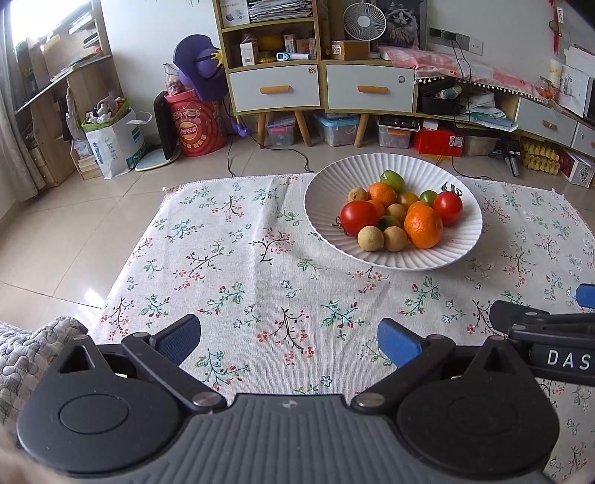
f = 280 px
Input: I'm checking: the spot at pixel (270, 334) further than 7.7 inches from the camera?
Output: Yes
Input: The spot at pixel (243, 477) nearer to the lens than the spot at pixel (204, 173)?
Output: Yes
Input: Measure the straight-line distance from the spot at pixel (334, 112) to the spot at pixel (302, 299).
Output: ~39.5 inches
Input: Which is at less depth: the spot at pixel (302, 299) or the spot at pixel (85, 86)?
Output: The spot at pixel (302, 299)
